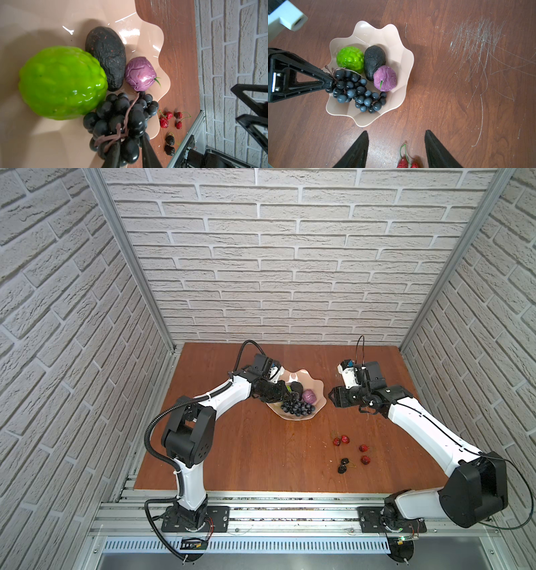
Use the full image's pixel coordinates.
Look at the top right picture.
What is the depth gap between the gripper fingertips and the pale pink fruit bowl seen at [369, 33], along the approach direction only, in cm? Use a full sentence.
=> Counting only the direction the gripper points, the pale pink fruit bowl seen at [369, 33] is ahead of the jaw tips by 24.3cm.
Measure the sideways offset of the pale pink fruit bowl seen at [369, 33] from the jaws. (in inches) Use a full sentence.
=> Seen from the wrist camera, the pale pink fruit bowl seen at [369, 33] is offset from the fingertips by 3.0in to the left.
